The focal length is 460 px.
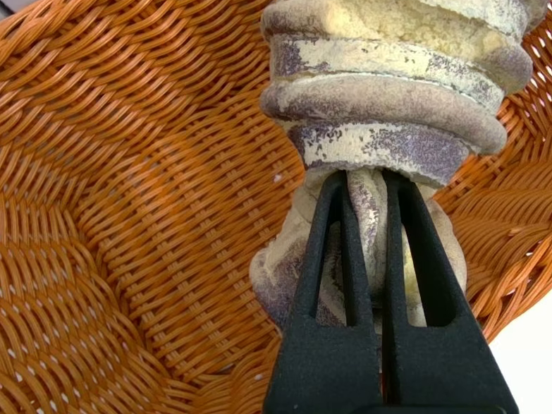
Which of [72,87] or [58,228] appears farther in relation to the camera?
[58,228]

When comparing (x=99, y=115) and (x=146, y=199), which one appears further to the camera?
(x=146, y=199)

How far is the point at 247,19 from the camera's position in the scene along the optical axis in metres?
0.23

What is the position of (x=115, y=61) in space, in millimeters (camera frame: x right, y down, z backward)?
(-71, -65, -212)

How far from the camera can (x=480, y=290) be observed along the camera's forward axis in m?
0.15

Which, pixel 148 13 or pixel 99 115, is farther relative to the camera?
pixel 99 115

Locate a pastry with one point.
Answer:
(390,79)

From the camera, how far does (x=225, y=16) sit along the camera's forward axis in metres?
0.22

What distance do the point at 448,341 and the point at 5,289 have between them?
0.615 feet

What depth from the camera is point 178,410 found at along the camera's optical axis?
0.21 metres

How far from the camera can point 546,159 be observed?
0.21m

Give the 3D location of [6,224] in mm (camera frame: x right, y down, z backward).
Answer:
(-119, 8, -215)

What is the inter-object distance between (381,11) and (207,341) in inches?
7.45

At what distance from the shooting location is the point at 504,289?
0.14 meters

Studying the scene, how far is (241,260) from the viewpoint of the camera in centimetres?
23.9

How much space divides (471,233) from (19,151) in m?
0.21

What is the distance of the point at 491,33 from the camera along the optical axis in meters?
0.09

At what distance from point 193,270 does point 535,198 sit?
0.17 m
